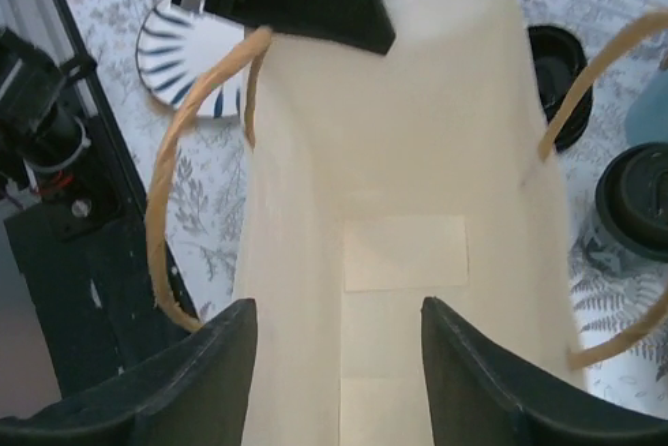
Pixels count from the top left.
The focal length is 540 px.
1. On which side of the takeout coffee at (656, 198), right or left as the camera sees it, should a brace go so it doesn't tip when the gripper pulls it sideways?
left
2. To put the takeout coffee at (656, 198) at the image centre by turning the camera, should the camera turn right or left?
right
